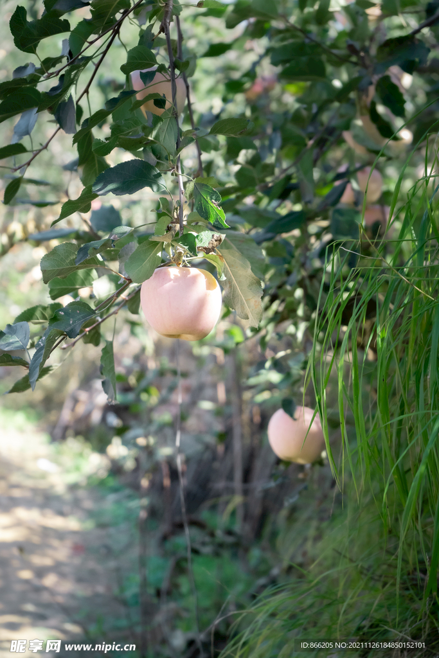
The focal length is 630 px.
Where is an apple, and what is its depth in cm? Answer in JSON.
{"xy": [182, 302], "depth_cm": 58.2}
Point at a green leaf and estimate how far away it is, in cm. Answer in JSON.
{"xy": [241, 286], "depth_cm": 63.1}
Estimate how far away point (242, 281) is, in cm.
63.1
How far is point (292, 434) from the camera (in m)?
0.866
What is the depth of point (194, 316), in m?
0.589
